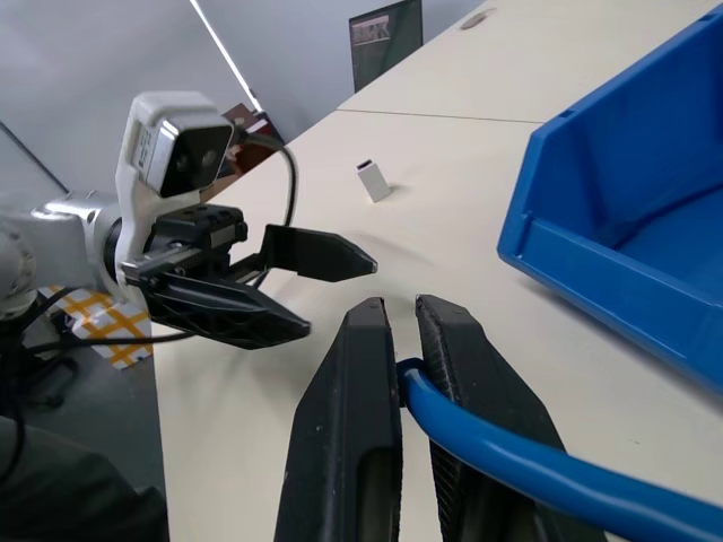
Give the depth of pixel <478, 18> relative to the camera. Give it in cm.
76.2 centimetres.
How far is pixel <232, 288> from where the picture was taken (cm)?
18.5 centimetres.
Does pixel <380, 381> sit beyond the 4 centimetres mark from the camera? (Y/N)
Y.
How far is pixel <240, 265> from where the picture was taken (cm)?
25.9 centimetres.
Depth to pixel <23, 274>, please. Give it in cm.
25.2 centimetres.
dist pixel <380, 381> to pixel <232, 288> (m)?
0.131 metres.
